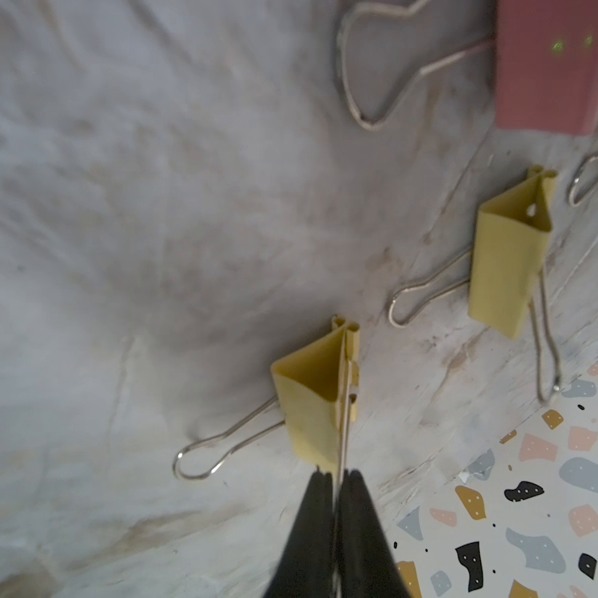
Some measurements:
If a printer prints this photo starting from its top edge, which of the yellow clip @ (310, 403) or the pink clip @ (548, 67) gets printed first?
the pink clip

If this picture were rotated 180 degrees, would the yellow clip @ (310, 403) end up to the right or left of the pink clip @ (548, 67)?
right

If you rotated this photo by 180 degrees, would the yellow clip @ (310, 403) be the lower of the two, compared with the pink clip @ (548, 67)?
no

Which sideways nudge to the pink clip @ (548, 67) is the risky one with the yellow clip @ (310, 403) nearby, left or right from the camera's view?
left

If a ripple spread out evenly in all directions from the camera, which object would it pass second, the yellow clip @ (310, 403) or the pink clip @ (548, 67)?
the yellow clip

